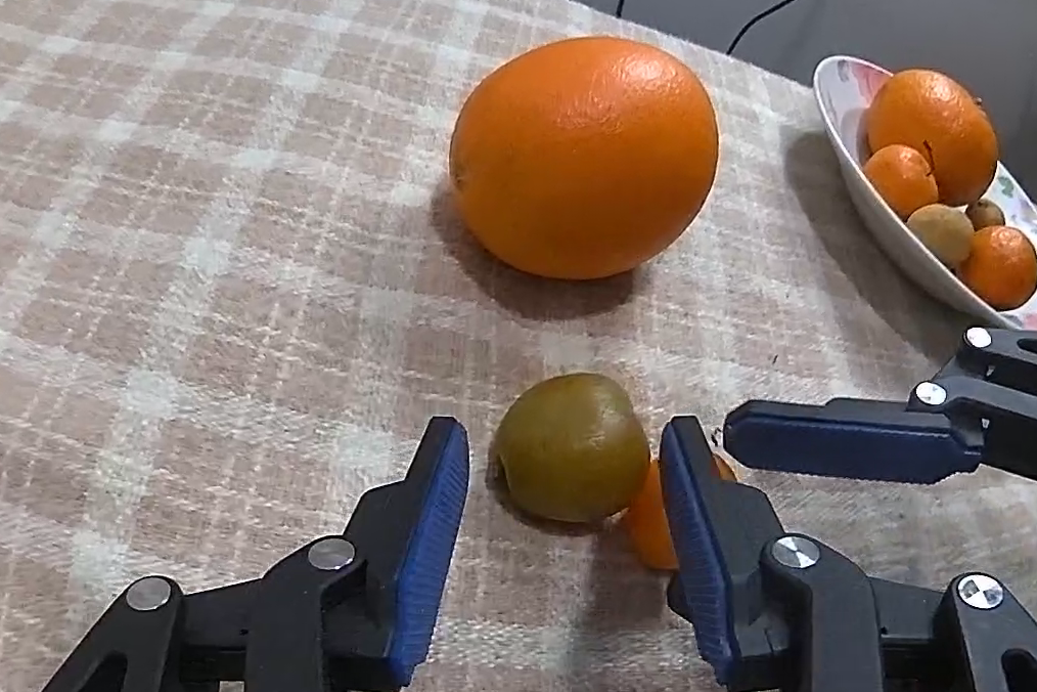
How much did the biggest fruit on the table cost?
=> I can't tell its price from the photo.
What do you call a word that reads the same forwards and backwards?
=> A palindrome.
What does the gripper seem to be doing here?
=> Reaching to pick up a fruit.
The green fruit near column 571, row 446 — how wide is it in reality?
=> 33 mm
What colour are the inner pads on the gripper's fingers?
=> Dark blue.
